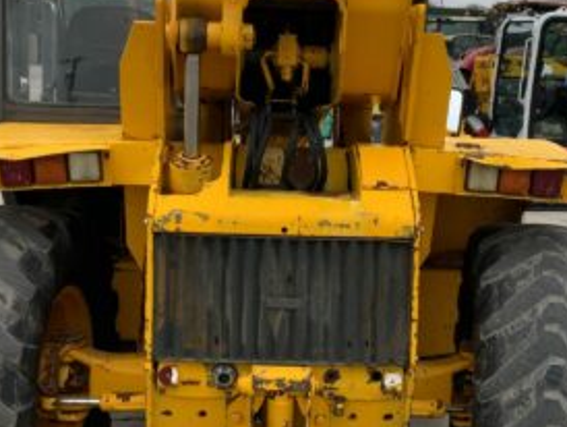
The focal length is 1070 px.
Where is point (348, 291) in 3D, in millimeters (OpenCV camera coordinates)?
(187, 222, 3059)

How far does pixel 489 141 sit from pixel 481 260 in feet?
2.23

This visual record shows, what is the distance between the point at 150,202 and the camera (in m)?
3.11

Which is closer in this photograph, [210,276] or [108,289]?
[210,276]

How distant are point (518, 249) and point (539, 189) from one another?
22cm

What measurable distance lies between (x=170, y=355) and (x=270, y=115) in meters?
0.93

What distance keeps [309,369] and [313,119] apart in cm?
95

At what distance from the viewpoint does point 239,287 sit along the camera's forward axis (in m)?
3.08

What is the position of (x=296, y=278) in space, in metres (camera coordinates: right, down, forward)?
(0.04, 0.19, 3.06)

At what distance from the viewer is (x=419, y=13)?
333cm

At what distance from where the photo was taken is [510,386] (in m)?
3.08

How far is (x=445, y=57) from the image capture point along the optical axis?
3392 millimetres

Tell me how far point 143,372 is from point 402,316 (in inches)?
32.2

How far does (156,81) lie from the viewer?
11.0ft

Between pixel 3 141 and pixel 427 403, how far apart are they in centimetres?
155

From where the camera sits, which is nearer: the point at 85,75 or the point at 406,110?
the point at 406,110

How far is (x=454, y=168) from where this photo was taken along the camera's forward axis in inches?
130

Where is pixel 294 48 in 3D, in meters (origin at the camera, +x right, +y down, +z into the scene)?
(0.04, -0.52, 3.37)

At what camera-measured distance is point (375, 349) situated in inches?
121

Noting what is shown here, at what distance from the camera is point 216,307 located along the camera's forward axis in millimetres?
3076

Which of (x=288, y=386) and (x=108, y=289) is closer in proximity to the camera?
(x=288, y=386)
